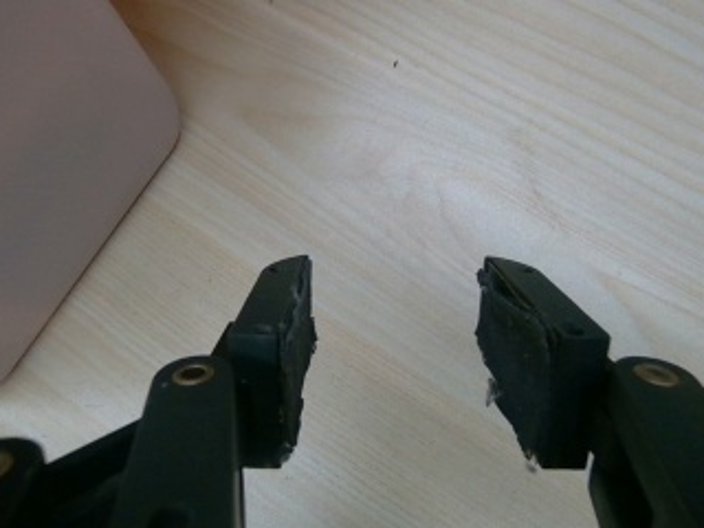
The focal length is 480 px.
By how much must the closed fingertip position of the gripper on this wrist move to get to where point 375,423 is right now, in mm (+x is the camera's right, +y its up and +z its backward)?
(-1, -52, -64)

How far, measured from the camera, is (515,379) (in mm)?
86

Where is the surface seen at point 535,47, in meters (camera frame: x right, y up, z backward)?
(0.079, 0.093, -0.203)

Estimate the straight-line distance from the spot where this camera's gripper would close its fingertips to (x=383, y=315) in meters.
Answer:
0.073

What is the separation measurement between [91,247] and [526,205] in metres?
0.171

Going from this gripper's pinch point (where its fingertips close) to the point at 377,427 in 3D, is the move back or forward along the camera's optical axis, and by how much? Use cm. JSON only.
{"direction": "forward", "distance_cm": 6.3}

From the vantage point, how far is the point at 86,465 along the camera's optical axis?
6.3 cm

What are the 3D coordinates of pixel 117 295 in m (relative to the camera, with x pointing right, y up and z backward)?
(-0.093, -0.013, -0.190)

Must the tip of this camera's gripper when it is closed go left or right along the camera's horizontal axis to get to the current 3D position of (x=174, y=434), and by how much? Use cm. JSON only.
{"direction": "left", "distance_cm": 3.2}

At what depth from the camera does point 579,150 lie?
0.193 metres

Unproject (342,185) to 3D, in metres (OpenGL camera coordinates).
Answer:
(-0.004, 0.032, -0.195)

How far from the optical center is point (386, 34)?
0.209 meters

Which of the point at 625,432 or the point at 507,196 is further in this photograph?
the point at 507,196

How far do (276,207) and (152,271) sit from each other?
0.055m

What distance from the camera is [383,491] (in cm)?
17.1

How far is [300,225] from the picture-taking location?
0.193m

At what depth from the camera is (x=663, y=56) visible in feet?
0.655

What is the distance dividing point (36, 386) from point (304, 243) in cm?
11.8

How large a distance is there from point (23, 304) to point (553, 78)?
0.734 ft

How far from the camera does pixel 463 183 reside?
19.3 centimetres

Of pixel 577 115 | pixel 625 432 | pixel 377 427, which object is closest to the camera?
pixel 625 432

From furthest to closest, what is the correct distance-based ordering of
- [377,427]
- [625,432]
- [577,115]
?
[577,115], [377,427], [625,432]

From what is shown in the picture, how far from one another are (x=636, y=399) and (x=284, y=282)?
6.0cm

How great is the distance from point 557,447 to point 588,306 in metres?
0.119

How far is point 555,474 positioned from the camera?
16.9 cm

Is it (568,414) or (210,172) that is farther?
(210,172)
